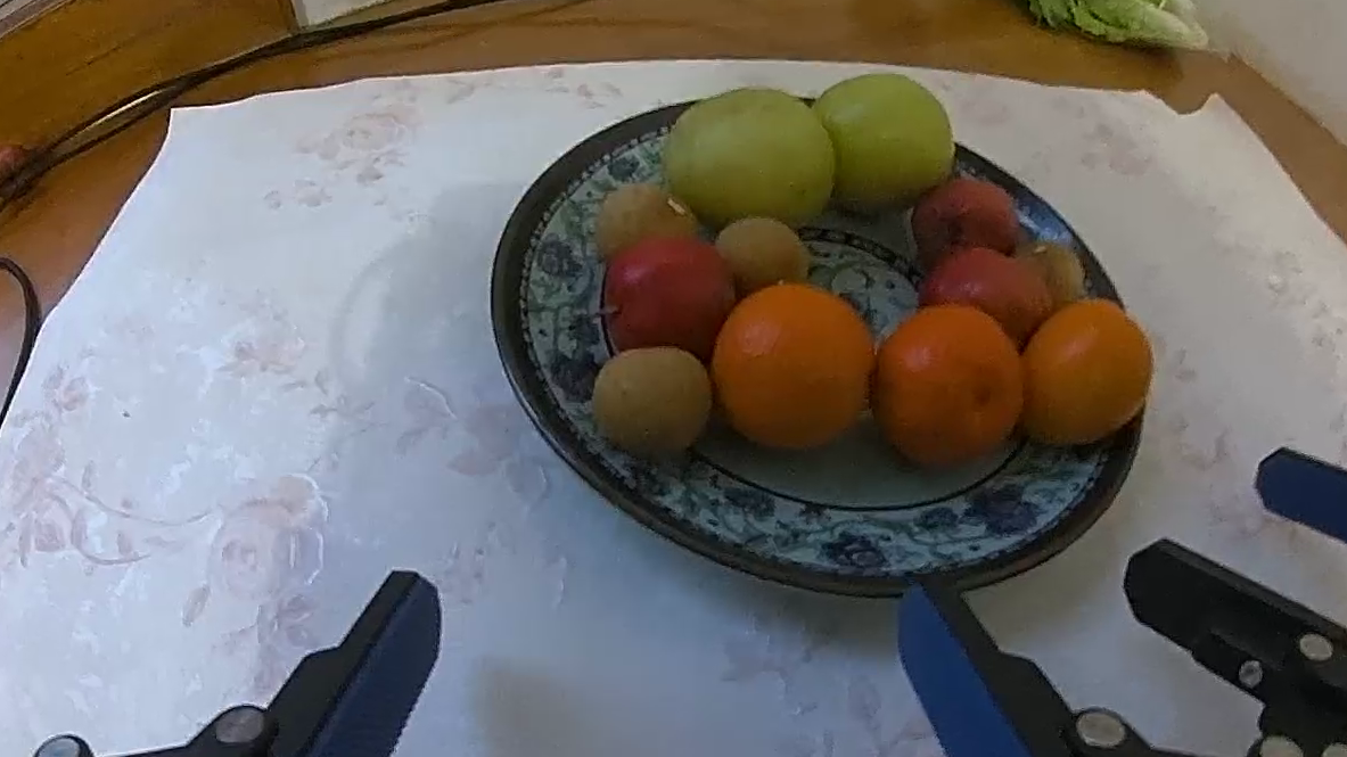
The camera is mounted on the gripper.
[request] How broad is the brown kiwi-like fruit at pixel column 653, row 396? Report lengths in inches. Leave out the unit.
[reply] 0.9
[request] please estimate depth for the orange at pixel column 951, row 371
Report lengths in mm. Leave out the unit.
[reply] 133
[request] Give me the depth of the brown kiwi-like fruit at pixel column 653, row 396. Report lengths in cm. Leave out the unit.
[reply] 13.5
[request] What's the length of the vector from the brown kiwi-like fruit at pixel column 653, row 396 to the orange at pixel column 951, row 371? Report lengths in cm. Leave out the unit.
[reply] 6.0
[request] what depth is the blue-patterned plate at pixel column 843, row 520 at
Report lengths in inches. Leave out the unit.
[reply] 5.6
